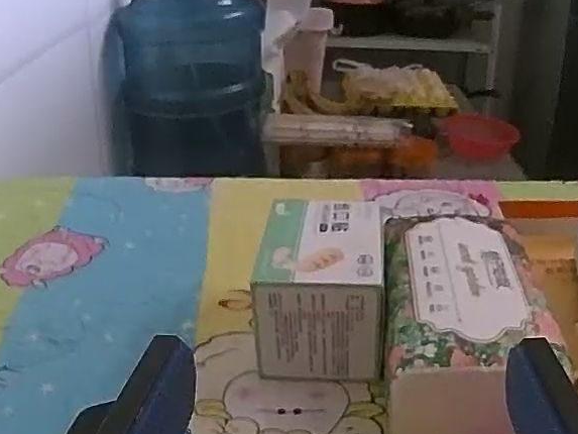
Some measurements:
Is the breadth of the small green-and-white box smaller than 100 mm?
Yes.

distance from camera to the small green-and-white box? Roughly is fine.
Roughly 317 mm.

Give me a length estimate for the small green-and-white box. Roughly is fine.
Roughly 102 mm.

